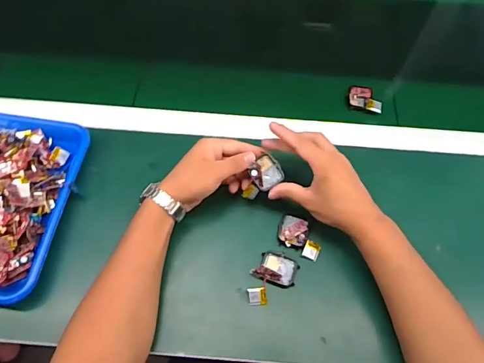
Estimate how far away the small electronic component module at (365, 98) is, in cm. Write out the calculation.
Endpoints: (348, 95), (382, 103)
Physical size ≈ 5.5 cm
Size in pixels = √((382 − 348)² + (103 − 95)²) = 35 px
Focal length ≈ 390 px
Distance from the camera = focal length × physical size ÷ size in pixels = 390 × 5.5 ÷ 35 = 61.3 cm
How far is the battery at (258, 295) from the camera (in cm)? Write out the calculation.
Endpoints: (247, 296), (266, 296)
Physical size ≈ 2.3 cm
Size in pixels = 266 − 247 = 19 px
Distance from the camera = focal length × physical size ÷ size in pixels = 390 × 2.3 ÷ 19 = 47.2 cm
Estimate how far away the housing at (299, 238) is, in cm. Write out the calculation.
Endpoints: (279, 225), (320, 250)
Physical size ≈ 6.2 cm
Size in pixels = √((320 − 279)² + (250 − 225)²) = 48 px
Distance from the camera = focal length × physical size ÷ size in pixels = 390 × 6.2 ÷ 48 = 50.4 cm
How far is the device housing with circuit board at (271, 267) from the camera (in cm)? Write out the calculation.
Endpoints: (252, 269), (293, 284)
Physical size ≈ 5.4 cm
Size in pixels = √((293 − 252)² + (284 − 269)²) = 44 px
Distance from the camera = focal length × physical size ÷ size in pixels = 390 × 5.4 ÷ 44 = 47.9 cm
